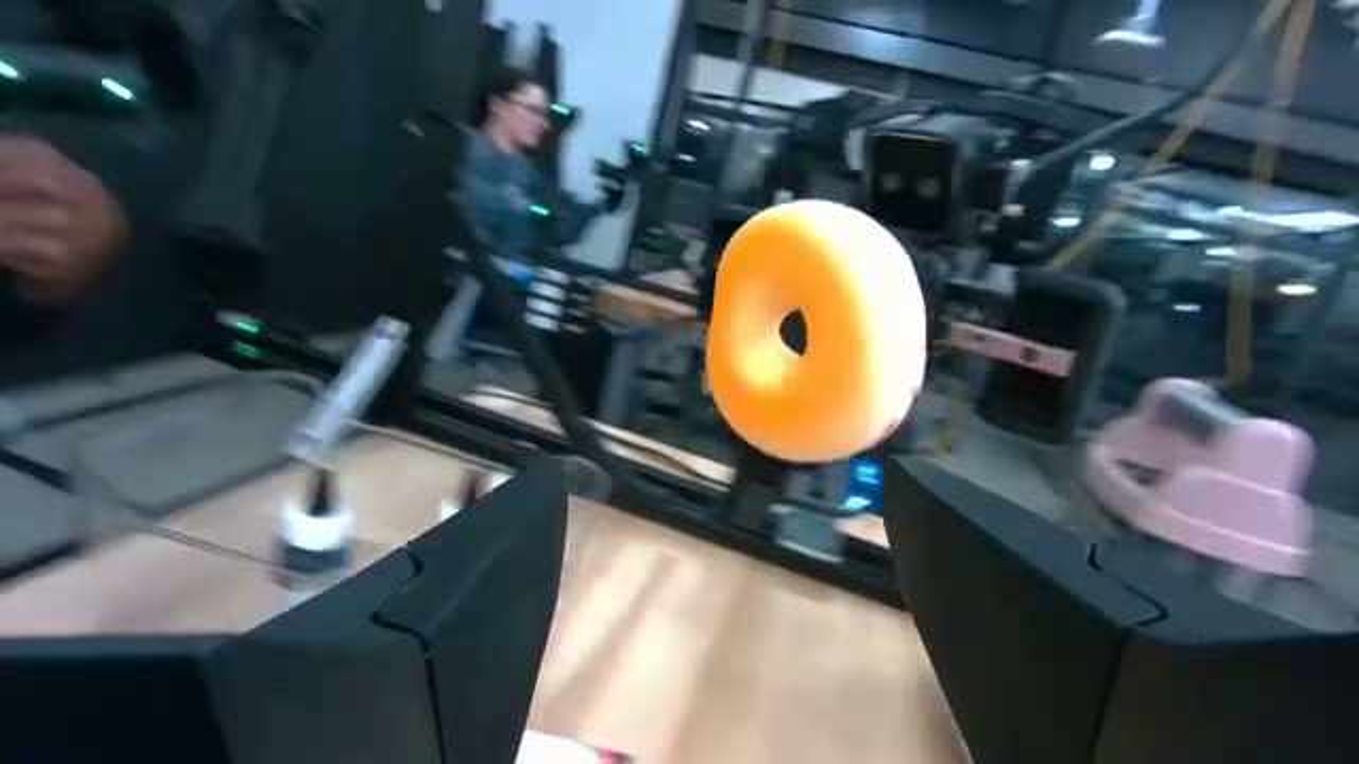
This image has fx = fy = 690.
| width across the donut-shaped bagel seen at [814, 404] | 6.9 cm |
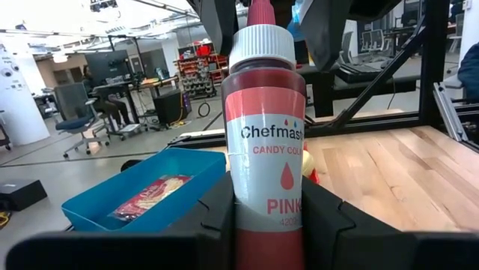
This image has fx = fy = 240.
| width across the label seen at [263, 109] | 2.2 cm |
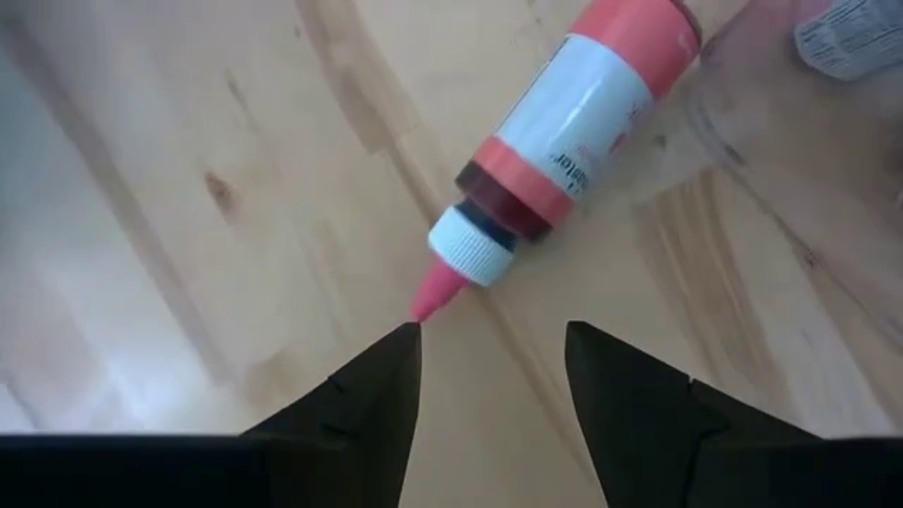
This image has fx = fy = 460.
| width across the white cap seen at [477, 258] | 1.3 cm |
